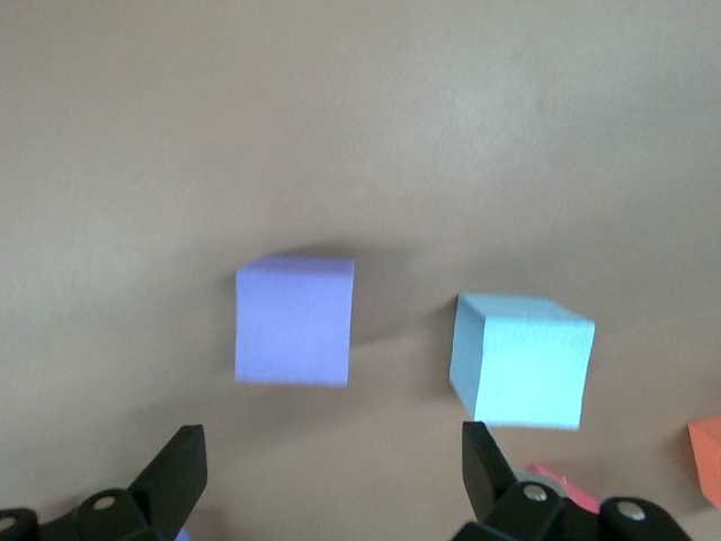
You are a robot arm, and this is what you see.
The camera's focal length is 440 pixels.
Q1. Panning a tight window horizontally from the pebbly light blue cube at [522, 348] toward the purple block at [294, 298]: is that a pan to the left or right?
A. left
B. right
A1. A

Q2. Is it true or false that the pebbly light blue cube at [522, 348] lies on the side of the purple block at [294, 298] opposite the left?
A. true
B. false
A2. A

